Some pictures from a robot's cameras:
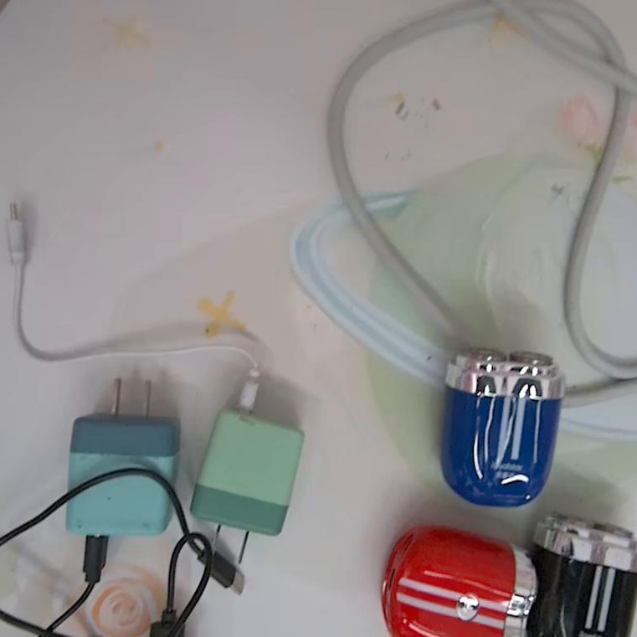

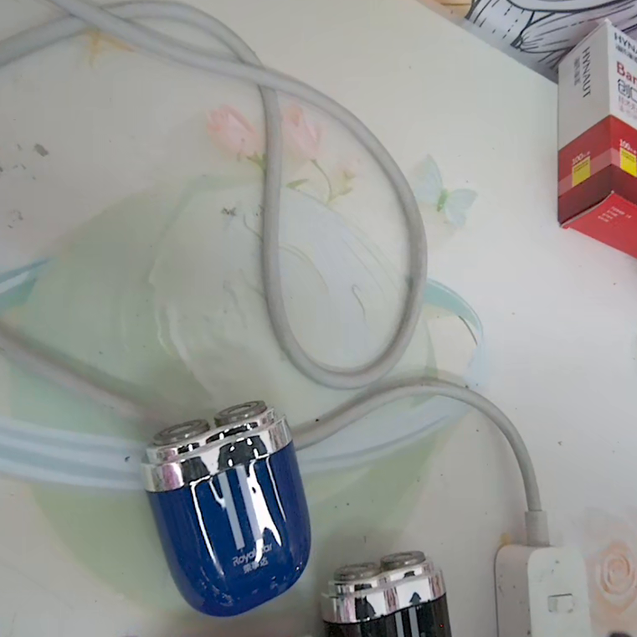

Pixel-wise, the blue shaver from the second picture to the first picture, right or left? right
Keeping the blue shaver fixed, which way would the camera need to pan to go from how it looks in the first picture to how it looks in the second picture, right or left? right
